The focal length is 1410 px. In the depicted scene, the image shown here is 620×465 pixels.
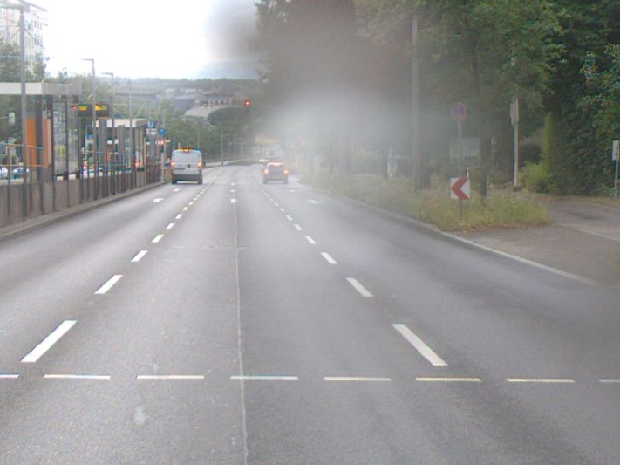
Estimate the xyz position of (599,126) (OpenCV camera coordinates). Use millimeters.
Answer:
(9873, -3463, 48329)

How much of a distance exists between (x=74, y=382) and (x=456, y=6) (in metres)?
27.5

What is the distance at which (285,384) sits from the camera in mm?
10298

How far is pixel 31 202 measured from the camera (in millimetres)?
36024

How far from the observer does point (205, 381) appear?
10231mm

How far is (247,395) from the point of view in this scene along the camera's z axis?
9673mm

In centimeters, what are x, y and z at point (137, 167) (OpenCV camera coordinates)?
(-927, -335, 7503)

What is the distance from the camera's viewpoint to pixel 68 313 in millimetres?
14934

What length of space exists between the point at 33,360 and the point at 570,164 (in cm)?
4257

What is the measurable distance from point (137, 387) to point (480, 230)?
24.3 metres

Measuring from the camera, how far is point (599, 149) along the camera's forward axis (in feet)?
160

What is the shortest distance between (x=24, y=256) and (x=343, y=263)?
5566 mm

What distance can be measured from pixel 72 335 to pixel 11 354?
1.42 m

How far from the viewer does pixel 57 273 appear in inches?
798

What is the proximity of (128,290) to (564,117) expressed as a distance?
35418mm

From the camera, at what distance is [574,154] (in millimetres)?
51250

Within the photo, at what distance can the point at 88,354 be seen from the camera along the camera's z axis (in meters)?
11.8

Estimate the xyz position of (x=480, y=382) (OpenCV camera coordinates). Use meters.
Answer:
(1.26, 1.05, 10.50)
